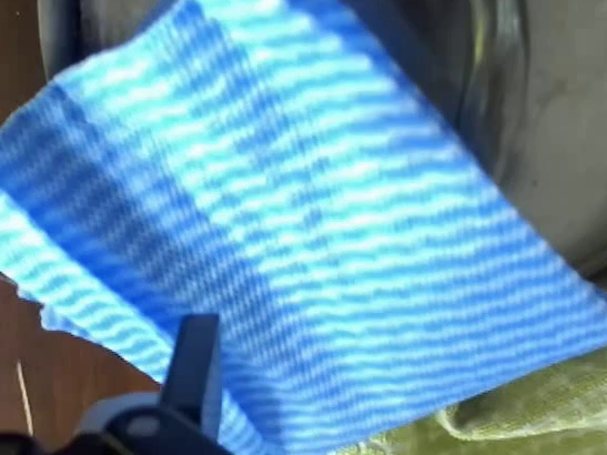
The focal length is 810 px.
> Compare the spot at pixel (432, 52) with the spot at pixel (174, 390): which one is closer to the camera?
The spot at pixel (174, 390)
> Estimate the camera's range to the spot at pixel (544, 153). A rough figure will do.
Roughly 21 cm
> Estimate how far from the lens the spot at pixel (2, 332) is. A rough figure will do.
Roughly 34 cm
> Measure the straight-line distance from the spot at pixel (432, 52) to the spot at pixel (544, 153). A rough figure will do.
Roughly 4 cm
> Could you estimate how far the spot at pixel (572, 83) is from the camera? A rough figure will do.
Roughly 20 cm
> Could you estimate how far the spot at pixel (119, 34) is from the camera? A rough figure will do.
Roughly 20 cm
> Tell me how far into the scene the spot at pixel (593, 181) sits, measured from the camera. A rough figure will do.
Roughly 22 cm
